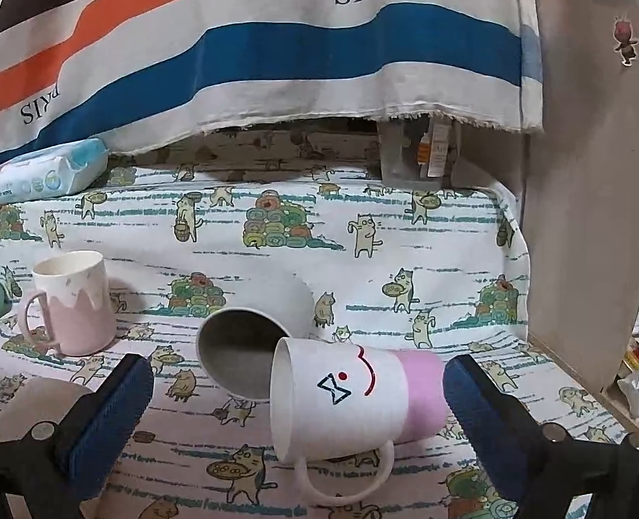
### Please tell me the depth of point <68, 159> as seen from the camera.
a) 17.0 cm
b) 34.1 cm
b) 34.1 cm

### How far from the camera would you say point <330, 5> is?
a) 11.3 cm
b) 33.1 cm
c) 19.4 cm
b) 33.1 cm

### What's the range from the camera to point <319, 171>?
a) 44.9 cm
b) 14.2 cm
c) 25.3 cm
a) 44.9 cm

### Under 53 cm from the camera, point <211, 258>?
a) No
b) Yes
b) Yes

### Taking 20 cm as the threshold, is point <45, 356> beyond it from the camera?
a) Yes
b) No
a) Yes

